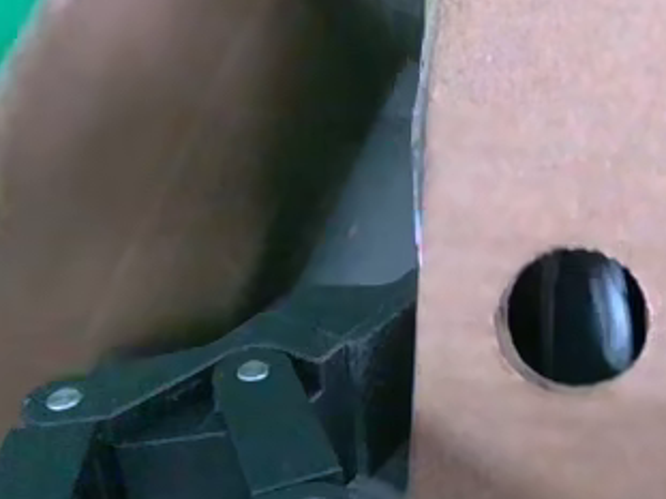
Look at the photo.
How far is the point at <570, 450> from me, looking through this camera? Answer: The distance from the camera to the point at <570, 450> comes out to 4.7 in.
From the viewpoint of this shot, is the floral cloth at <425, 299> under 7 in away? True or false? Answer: There isn't a floral cloth in this view.
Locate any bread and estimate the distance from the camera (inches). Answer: I can't tell, because I don't see any bread.
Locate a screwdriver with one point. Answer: I don't see a screwdriver.
